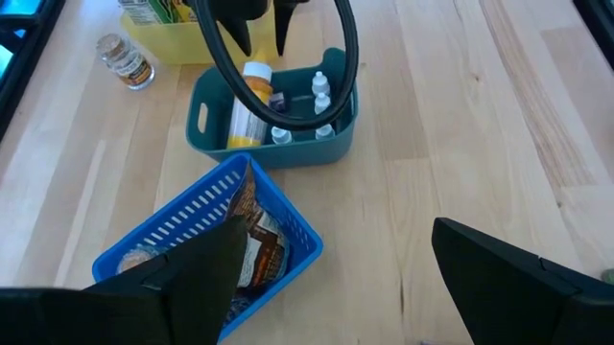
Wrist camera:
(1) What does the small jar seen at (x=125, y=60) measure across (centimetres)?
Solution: 3.8 centimeters
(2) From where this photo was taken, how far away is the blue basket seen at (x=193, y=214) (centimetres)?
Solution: 27.4 centimeters
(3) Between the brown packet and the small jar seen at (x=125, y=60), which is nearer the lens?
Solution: the brown packet
